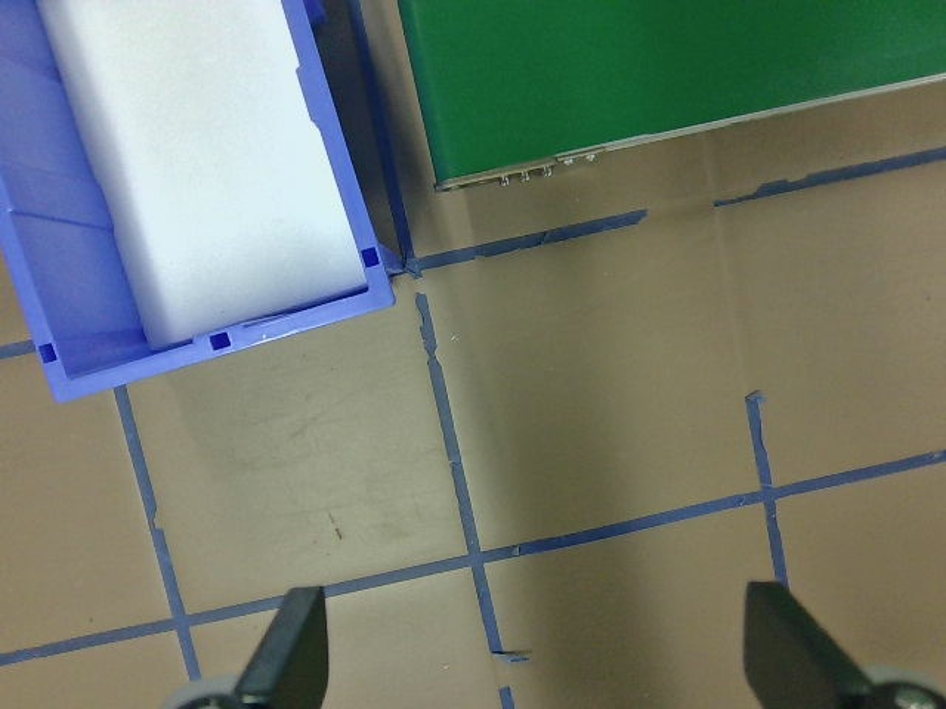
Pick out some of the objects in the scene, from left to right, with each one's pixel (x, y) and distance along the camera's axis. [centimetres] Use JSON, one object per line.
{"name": "blue plastic bin", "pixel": [70, 279], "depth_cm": 41.9}
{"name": "white foam sheet", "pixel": [209, 160], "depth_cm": 48.1}
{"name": "green board", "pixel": [501, 84], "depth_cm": 44.3}

